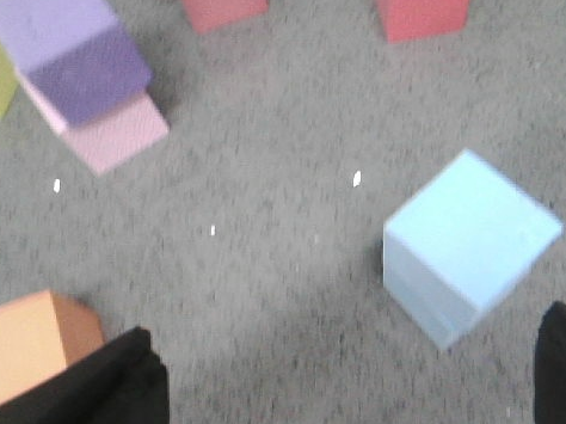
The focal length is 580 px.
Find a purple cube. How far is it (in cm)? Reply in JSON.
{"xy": [62, 35], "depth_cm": 31.5}
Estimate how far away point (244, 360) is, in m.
0.37
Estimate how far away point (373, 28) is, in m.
0.46
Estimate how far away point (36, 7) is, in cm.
32.2
